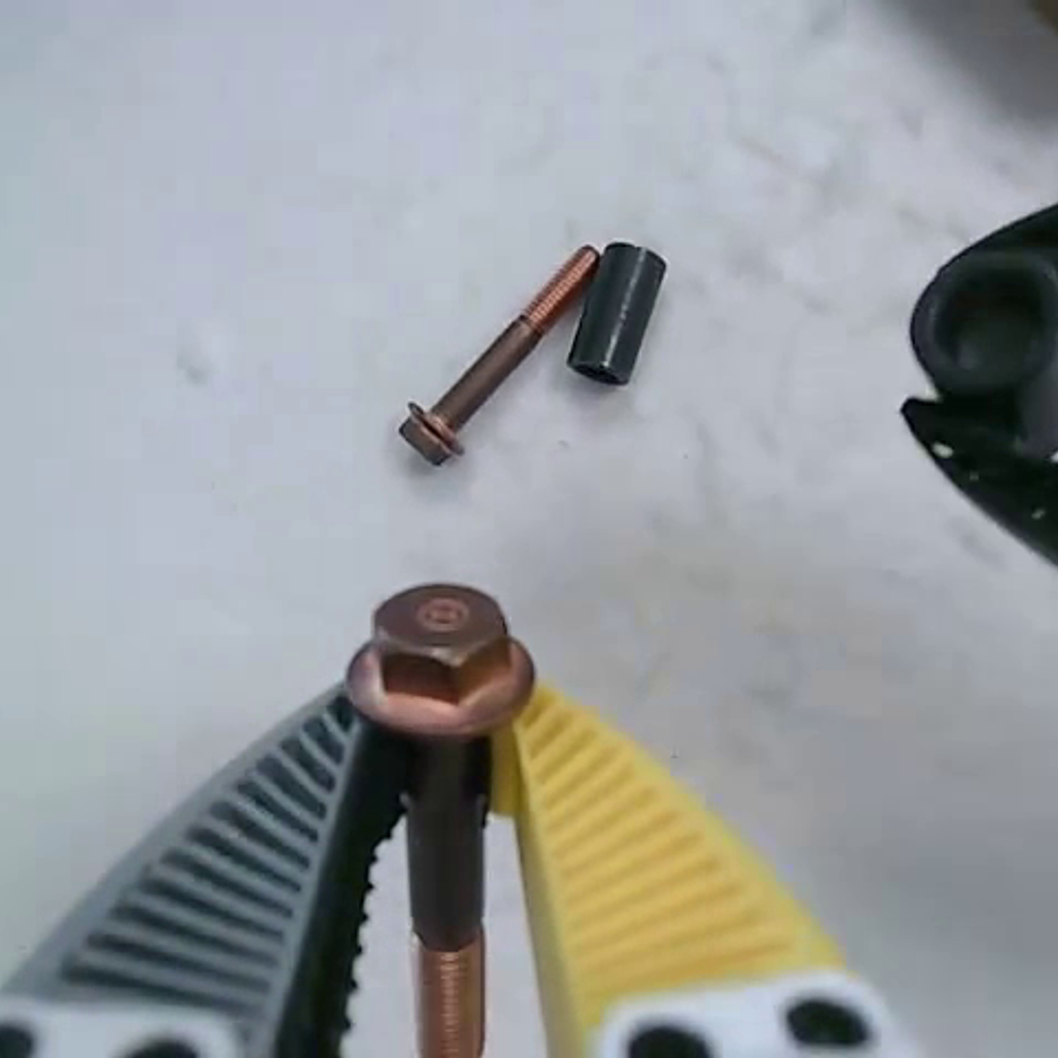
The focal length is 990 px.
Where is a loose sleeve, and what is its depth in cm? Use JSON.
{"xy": [620, 309], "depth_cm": 26.4}
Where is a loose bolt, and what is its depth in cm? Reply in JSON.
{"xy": [499, 360], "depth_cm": 27.4}
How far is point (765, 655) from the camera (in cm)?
24.9
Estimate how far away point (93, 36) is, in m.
0.34
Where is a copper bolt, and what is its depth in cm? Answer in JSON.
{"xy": [444, 664], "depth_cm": 11.0}
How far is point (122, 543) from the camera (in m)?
0.32
